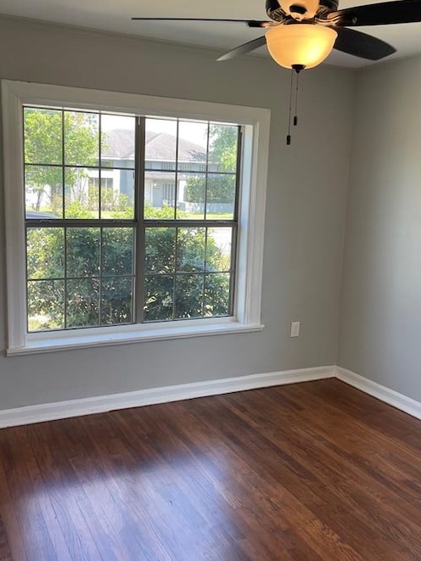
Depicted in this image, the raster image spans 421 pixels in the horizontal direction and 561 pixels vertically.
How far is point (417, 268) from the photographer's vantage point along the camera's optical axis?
3578 mm

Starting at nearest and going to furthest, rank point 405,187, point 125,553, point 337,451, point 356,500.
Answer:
point 125,553 → point 356,500 → point 337,451 → point 405,187

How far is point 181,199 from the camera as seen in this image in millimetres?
3619

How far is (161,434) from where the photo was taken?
317 centimetres

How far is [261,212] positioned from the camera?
3.76 meters

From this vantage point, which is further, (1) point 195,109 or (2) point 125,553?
(1) point 195,109

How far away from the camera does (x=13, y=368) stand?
3151mm

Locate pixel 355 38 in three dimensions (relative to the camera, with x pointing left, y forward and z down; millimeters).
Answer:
(-556, 1997, -932)

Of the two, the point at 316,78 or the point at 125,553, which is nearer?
the point at 125,553

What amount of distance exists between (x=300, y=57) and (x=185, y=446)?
85.7 inches

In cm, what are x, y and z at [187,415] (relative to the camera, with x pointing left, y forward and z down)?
(16, 345, 90)

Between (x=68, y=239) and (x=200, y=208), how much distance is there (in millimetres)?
975

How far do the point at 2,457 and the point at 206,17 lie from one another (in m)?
2.66

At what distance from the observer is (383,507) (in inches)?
100

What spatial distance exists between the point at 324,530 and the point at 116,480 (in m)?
1.04

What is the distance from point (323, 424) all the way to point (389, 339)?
0.86 m

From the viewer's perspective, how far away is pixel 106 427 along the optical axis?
322cm

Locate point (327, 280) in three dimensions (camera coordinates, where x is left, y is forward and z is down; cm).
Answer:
(-93, 415, 0)

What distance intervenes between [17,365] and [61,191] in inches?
44.0

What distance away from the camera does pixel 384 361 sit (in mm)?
3870

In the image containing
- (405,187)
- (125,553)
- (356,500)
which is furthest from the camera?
(405,187)

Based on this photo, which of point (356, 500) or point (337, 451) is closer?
point (356, 500)

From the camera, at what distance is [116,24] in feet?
9.59
